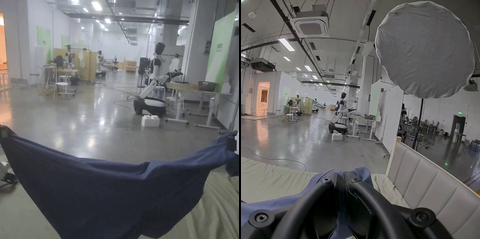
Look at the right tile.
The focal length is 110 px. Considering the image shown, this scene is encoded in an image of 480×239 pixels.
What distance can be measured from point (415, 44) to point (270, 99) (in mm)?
7459

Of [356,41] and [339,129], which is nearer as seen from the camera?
[339,129]

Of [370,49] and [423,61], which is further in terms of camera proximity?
[370,49]

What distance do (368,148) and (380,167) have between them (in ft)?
3.273

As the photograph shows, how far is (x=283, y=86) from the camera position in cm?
555.7

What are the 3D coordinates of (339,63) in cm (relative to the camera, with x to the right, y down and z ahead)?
(-136.0, -390.4, 692.6)

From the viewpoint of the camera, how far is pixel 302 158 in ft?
6.034

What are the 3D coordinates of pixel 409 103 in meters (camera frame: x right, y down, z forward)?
(3.850, -1.293, 8.107)

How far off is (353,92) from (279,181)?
21.715 ft

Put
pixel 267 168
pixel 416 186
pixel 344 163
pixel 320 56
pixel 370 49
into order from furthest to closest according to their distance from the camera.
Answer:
pixel 320 56 > pixel 370 49 > pixel 344 163 > pixel 267 168 > pixel 416 186

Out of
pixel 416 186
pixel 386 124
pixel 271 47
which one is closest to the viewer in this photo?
pixel 416 186

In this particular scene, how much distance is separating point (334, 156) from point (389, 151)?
140.5 centimetres

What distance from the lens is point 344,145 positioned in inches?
115.05

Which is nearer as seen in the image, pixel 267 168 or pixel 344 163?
pixel 267 168

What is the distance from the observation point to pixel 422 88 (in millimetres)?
841

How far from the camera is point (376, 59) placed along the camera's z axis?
5.599 m

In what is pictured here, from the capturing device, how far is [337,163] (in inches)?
75.56

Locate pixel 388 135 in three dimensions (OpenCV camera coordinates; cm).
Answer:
(78.7, 42.0, 294.6)

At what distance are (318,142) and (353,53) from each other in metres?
5.240

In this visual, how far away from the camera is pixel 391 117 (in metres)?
2.914

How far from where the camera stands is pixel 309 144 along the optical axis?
8.628 feet

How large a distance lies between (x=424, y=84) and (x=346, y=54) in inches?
266.14

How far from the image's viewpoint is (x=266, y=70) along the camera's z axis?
15.100 feet
